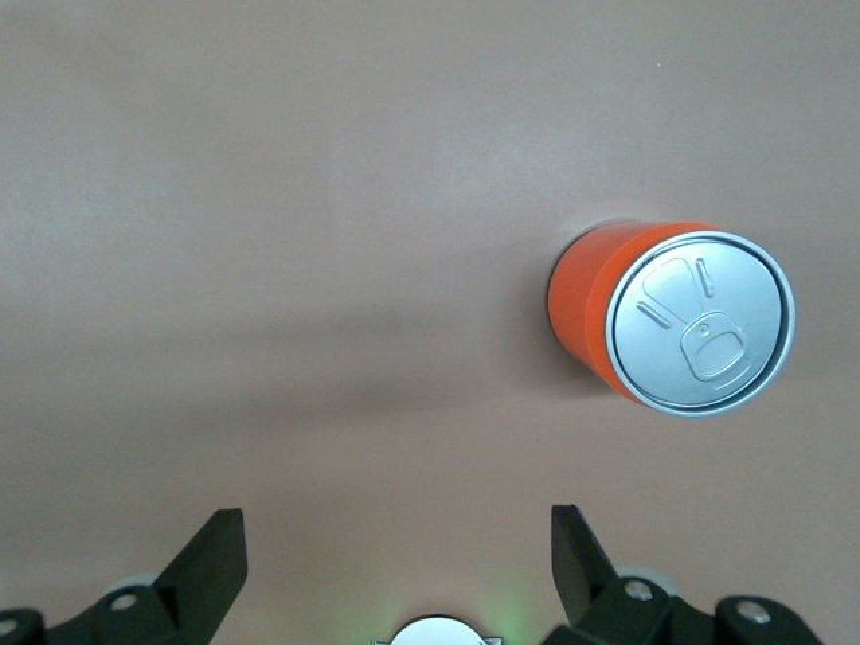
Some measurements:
Q1. How wide is the grey lid from the gripper's point of view?
[a] 165 mm [b] 326 mm
A1. a

